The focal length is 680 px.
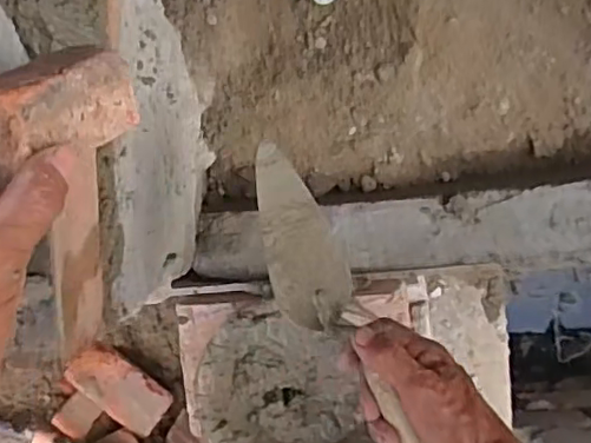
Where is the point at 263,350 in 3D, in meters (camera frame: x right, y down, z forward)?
(-0.043, 0.160, 0.891)

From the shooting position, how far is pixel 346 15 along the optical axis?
3.206 feet

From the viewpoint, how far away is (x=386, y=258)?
1.004 metres

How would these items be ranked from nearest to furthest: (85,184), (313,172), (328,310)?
1. (85,184)
2. (328,310)
3. (313,172)

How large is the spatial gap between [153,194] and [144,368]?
557mm

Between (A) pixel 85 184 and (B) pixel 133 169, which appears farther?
(B) pixel 133 169

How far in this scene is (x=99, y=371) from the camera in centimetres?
112.8

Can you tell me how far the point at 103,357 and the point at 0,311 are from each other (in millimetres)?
898

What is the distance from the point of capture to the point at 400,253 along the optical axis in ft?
3.300

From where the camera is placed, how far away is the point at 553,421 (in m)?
1.382

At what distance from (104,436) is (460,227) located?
64.1 centimetres

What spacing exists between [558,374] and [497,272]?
0.575 m

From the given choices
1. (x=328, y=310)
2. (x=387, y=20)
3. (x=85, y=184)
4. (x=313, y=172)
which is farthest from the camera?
(x=313, y=172)

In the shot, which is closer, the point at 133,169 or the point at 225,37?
the point at 133,169

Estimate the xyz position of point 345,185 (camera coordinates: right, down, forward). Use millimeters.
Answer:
(76, -60, 1089)

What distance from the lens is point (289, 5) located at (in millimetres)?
995

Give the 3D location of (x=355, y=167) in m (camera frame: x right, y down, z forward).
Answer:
(0.092, -0.086, 1.069)

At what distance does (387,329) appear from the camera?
1.822 ft

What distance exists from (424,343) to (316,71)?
21.57 inches

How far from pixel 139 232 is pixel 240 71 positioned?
419 mm

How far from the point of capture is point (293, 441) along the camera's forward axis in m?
0.899

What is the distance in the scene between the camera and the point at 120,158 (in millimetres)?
568
